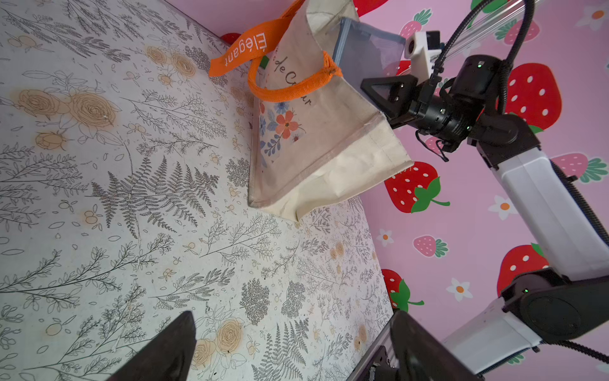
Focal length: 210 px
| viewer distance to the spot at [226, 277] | 0.314 meters |
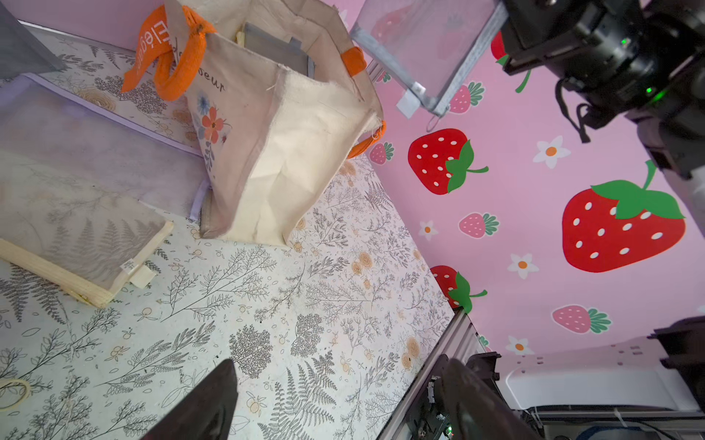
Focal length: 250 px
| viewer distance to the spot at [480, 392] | 0.074 meters |
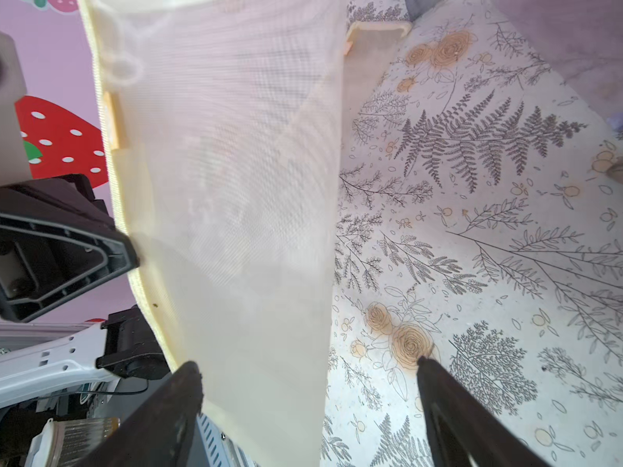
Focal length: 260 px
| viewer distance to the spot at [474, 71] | 0.281 meters |
